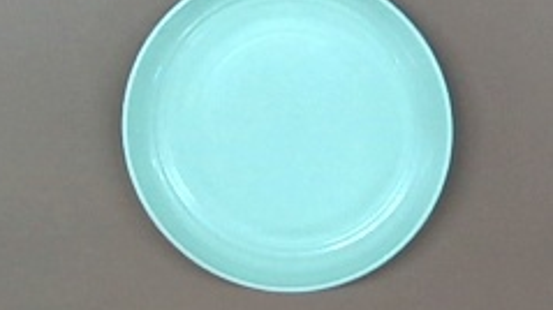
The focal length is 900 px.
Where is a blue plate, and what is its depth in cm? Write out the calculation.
Pixel: (283, 105)
Endpoints: (123, 128), (452, 128)
Size in pixels = 452 - 123 = 329 px
Actual size: about 19.8 cm
Distance from the camera = focal length * actual size / size in pixels = 900 * 19.8 / 329 = 54.2 cm
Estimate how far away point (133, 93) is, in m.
0.537
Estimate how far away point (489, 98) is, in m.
0.556
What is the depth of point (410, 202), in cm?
55.3
